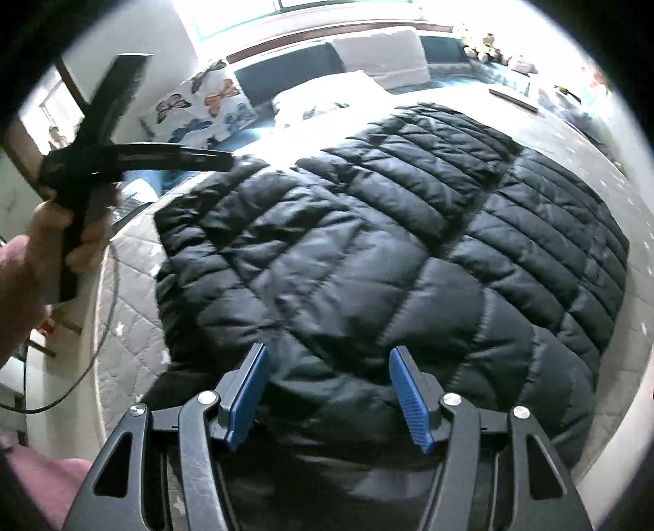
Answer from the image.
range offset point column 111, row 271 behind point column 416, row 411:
28.7 cm
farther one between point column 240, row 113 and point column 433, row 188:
point column 240, row 113
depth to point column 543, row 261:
18.6 cm
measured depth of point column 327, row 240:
19.1 cm
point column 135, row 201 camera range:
74.5 cm
